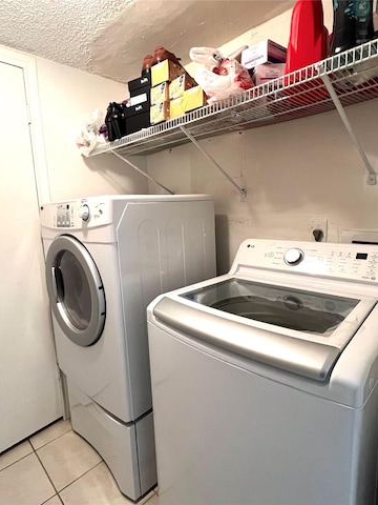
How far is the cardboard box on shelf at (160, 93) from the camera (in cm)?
134.4
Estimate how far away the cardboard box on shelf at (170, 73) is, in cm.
135.1
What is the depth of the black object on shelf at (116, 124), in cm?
161.0
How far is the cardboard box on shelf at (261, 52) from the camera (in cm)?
104.6
